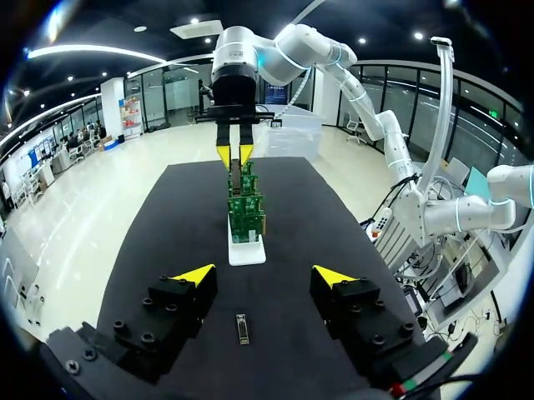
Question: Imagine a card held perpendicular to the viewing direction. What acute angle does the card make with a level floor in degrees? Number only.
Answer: 55

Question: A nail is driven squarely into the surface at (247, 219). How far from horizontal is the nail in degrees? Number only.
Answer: 1

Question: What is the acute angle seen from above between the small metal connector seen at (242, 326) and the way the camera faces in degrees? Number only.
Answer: 12

